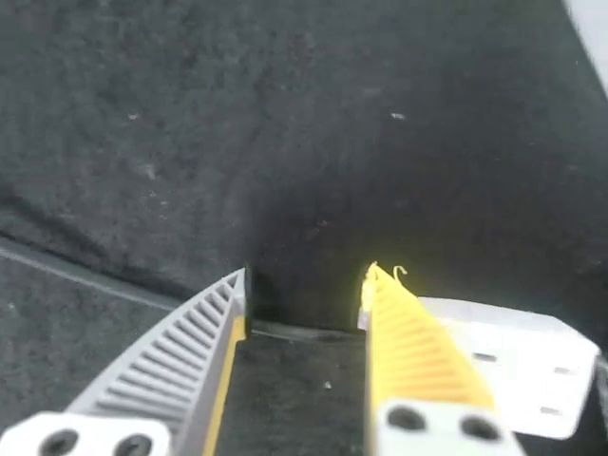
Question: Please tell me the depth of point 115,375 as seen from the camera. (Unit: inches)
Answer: Point 115,375 sits about 3.3 in away.

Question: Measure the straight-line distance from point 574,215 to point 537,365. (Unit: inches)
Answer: About 1.7 in, straight-line.

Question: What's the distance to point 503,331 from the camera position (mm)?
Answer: About 106 mm from the camera.

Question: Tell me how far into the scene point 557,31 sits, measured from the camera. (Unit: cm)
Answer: About 11.0 cm.

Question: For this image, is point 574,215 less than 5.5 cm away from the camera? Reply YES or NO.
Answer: NO

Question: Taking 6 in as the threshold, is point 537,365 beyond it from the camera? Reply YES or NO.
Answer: NO

